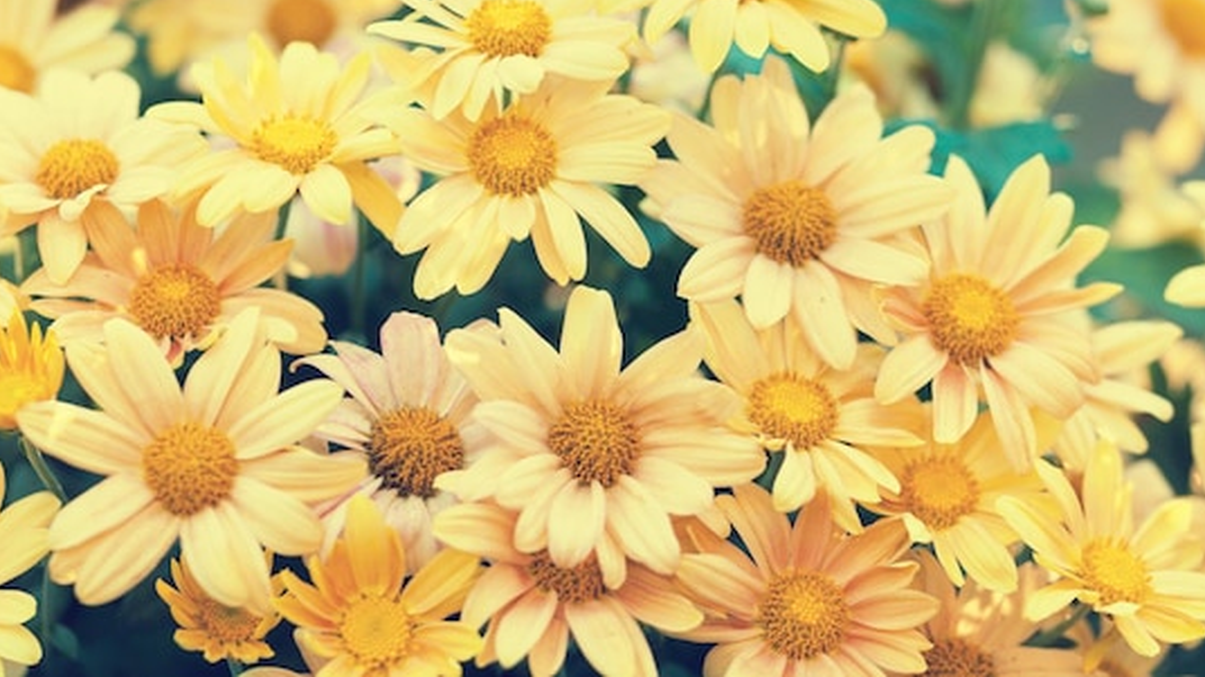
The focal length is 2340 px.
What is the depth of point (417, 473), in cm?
39.0
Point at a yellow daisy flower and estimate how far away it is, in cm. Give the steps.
Location: (185, 464)
Opposite edges: (37, 446), (347, 464)
Size in the image = √((347 - 37)² + (464 - 446)²) = 311 px
Real size ≈ 4.9 cm
Distance from the camera = focal length · real size / size in the image = 2340 · 4.9 / 311 = 36.9 cm
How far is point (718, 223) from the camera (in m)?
0.409
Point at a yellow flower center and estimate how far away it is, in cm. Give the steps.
Location: (596, 441)
Opposite edges: (556, 419), (635, 462)
Size in the image = √((635 - 556)² + (462 - 419)²) = 90 px
Real size ≈ 1.5 cm
Distance from the camera = focal length · real size / size in the image = 2340 · 1.5 / 90 = 39.0 cm
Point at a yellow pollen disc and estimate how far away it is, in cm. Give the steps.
Location: (790, 221)
Opposite edges: (743, 210), (837, 232)
Size in the image = √((837 - 743)² + (232 - 210)²) = 97 px
Real size ≈ 1.7 cm
Distance from the camera = focal length · real size / size in the image = 2340 · 1.7 / 97 = 41.0 cm
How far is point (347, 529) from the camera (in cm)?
37.4
